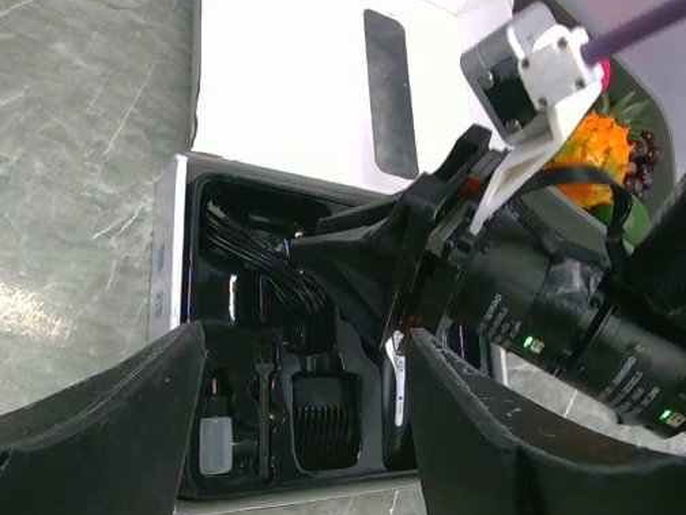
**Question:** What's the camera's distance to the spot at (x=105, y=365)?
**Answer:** 32.4 cm or so.

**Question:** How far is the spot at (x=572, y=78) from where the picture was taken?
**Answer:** Looks like 18.2 cm.

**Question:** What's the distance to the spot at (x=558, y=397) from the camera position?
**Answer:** Roughly 56.0 cm from the viewpoint.

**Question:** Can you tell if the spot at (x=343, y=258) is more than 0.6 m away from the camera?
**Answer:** no

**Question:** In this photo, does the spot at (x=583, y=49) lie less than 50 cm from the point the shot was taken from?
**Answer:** yes

